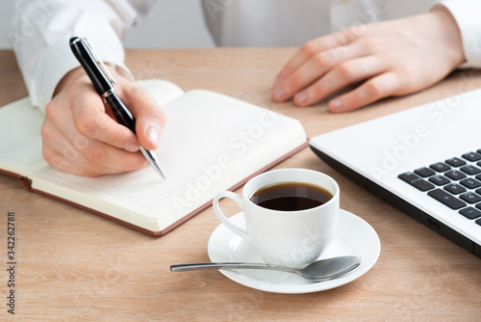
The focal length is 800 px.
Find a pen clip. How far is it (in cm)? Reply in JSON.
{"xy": [98, 60], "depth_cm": 66.5}
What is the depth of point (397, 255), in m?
0.556
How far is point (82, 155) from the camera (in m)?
0.654
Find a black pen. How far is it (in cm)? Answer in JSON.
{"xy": [108, 90], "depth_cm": 65.6}
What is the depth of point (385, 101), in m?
0.807
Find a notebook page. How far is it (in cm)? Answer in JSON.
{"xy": [186, 160], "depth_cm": 66.8}
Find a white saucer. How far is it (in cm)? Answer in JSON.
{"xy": [288, 281], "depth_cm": 52.4}
